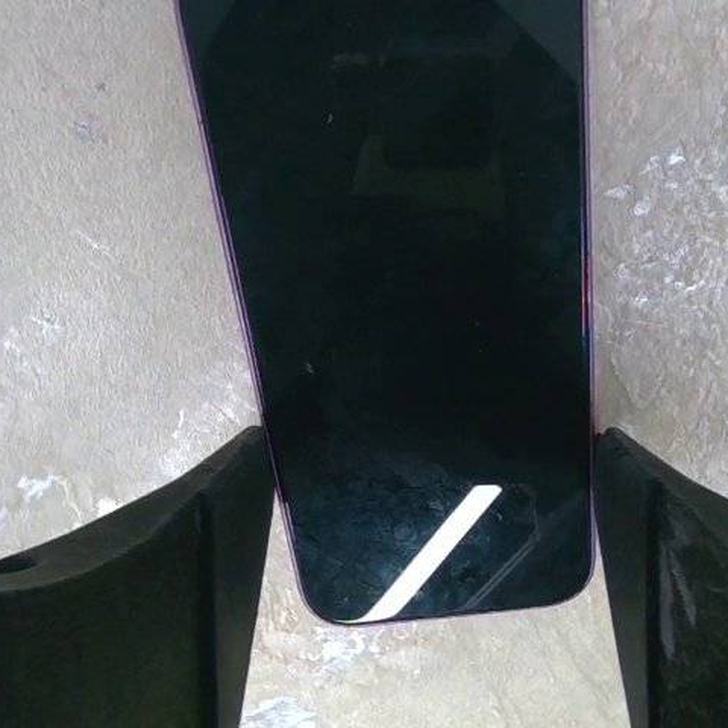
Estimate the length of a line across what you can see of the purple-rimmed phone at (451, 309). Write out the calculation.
Real size ≈ 7.1 cm
Edges: (239, 313), (590, 308)
Size in pixels = √((590 − 239)² + (313 − 308)²) = 351 px
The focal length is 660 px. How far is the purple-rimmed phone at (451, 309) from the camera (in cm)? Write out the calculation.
Distance from the camera = focal length × real size ÷ size in pixels = 660 × 7.1 ÷ 351 = 13.4 cm
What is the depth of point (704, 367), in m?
0.148
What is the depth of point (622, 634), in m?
0.123
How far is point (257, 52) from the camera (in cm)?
11.5
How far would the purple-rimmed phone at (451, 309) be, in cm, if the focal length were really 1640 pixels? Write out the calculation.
Distance from the camera = focal length × real size ÷ size in pixels = 1640 × 7.1 ÷ 351 = 33.2 cm
